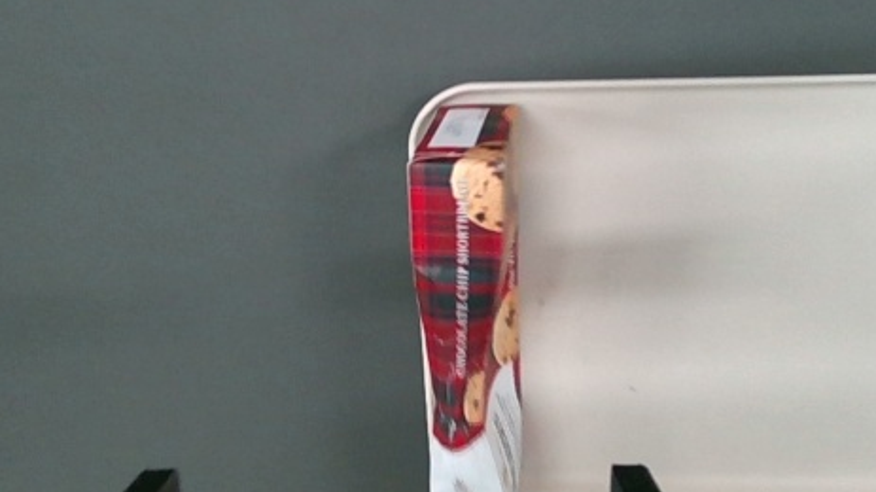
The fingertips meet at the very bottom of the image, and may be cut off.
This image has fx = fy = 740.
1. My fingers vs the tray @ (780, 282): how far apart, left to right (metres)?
Maybe 0.184 metres right.
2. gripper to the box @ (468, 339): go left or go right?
Right.
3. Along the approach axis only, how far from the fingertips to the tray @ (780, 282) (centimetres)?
20.9 centimetres forward.
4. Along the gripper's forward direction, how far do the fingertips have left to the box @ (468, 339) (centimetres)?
Approximately 12.9 centimetres.
